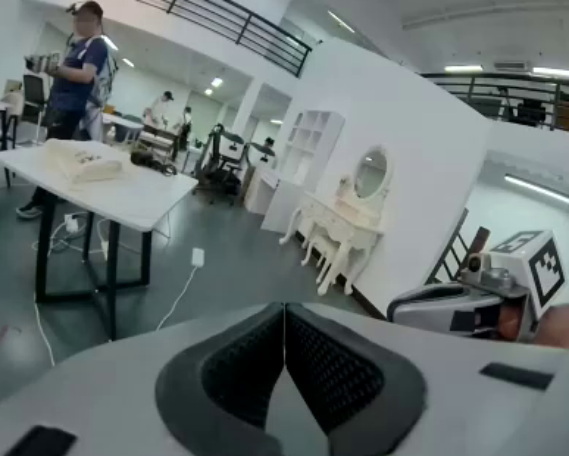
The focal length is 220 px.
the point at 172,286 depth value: 1.43 metres
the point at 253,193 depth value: 3.60 metres
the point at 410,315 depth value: 0.19 metres
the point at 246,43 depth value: 3.65 metres
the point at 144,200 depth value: 0.72 metres
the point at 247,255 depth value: 2.29 metres
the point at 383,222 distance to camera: 2.21 metres
